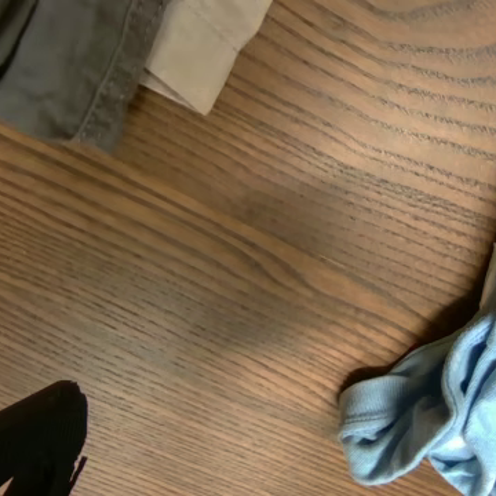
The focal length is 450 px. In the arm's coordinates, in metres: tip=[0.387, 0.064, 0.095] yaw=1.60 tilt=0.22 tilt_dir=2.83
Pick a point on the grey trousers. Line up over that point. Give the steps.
Grey trousers: at (33, 61)
Where the gripper would land: (281, 269)
Offset right in the image: about -0.070 m
Offset up in the image: about 0.076 m
Image right, in the arm's axes = (cos(yaw), sin(yaw)) = (cos(1.60), sin(1.60)) = (-0.029, 1.000)
Image up, in the arm's axes = (-sin(yaw), cos(yaw)) = (-1.000, -0.029)
Move = offset right * image right + offset up * image up = -0.070 * (-0.029, 1.000) + 0.076 * (-1.000, -0.029) = (-0.074, -0.072) m
Goal = tip + move = (0.387, 0.064) + (-0.074, -0.072) = (0.313, -0.008) m
Length of the move = sqrt((-0.074)^2 + (-0.072)^2) = 0.103 m
Already lined up (within 0.02 m)? 0.103 >= 0.02, so no
